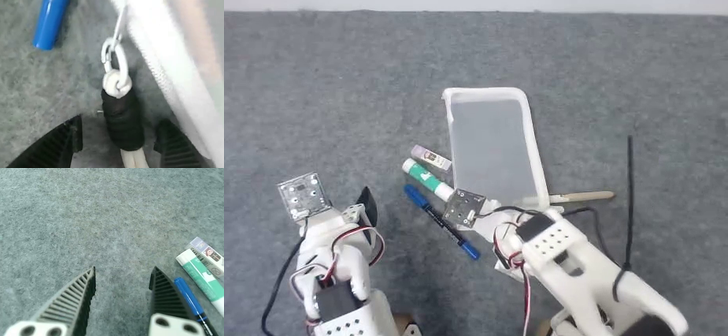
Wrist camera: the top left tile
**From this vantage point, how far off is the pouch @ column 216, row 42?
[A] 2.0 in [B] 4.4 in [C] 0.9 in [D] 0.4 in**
B

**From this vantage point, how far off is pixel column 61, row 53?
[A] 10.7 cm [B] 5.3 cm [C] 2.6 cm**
A

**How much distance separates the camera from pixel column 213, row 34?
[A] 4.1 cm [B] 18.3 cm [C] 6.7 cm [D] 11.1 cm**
D

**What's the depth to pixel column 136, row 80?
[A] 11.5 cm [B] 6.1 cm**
A

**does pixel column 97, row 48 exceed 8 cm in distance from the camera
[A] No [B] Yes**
B

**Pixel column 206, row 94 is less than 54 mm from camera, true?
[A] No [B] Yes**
A

